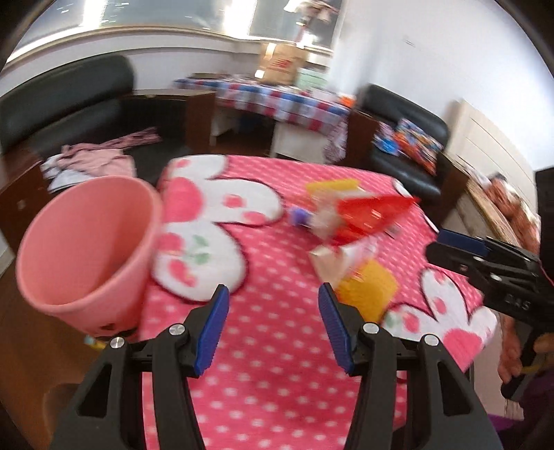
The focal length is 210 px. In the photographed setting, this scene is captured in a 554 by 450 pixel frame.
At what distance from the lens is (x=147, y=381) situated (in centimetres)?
12.0

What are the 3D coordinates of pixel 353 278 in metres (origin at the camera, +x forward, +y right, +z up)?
(0.231, 0.090, -0.050)

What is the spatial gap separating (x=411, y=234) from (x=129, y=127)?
46.78 inches

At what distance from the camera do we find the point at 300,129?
1286 millimetres

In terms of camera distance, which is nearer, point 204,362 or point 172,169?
point 204,362

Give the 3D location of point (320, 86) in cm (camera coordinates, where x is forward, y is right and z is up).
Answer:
(126.0, 33.1, 108.8)

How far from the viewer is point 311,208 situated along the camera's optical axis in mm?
334

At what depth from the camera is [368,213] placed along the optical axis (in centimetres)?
21.4

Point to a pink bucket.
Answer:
[86, 242]

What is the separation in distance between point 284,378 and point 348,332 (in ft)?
0.393

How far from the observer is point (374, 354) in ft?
0.192

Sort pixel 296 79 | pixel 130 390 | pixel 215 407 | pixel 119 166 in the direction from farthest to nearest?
pixel 296 79 → pixel 119 166 → pixel 215 407 → pixel 130 390

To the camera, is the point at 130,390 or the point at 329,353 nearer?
the point at 130,390

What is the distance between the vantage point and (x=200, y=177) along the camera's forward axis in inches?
12.54

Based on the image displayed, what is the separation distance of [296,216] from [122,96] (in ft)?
3.661

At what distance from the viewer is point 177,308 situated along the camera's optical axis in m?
0.172

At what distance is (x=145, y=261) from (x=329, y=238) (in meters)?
0.204

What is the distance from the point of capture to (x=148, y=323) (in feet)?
0.508

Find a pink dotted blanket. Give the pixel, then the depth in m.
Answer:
[277, 363], 0.164 m
